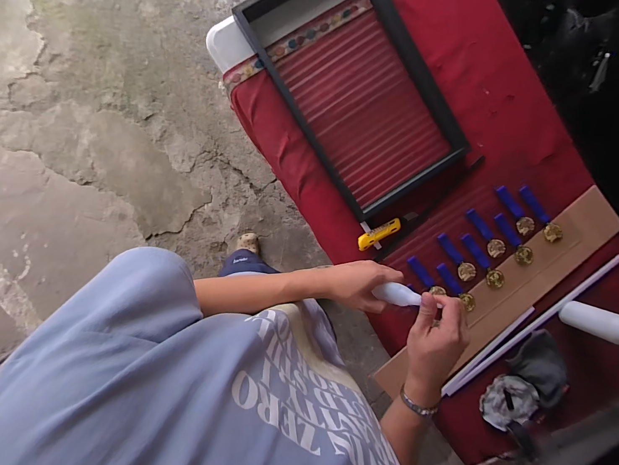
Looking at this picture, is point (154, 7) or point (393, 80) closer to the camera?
point (393, 80)

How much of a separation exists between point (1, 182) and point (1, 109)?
336 mm

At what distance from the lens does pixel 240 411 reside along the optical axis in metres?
0.234

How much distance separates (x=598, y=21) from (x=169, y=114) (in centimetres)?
171.0

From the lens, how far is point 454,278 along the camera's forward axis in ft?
2.668

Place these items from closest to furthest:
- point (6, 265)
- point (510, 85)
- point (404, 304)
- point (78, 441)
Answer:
1. point (78, 441)
2. point (404, 304)
3. point (510, 85)
4. point (6, 265)

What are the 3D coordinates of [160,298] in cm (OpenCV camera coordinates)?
(-13.8, 6.2, 28.4)

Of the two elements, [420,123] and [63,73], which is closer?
[420,123]

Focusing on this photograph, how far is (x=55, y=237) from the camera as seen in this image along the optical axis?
1.385 metres

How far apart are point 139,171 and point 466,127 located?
133.7 cm

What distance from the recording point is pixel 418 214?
0.799 m

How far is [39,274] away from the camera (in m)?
1.376

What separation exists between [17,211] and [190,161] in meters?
0.788

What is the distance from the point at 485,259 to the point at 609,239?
14.03 inches

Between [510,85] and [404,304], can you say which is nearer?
[404,304]

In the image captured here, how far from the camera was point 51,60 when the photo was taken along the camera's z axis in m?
1.384

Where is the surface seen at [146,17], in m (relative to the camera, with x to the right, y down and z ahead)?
(-0.735, -0.969, 1.373)

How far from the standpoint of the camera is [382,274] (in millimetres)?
470

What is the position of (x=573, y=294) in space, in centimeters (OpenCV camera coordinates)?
(73.2, 17.3, 84.6)

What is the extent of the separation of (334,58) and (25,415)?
0.946 meters

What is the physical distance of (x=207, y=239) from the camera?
1.462 metres

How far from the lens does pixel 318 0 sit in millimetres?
759

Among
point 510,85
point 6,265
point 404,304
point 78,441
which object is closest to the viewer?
point 78,441
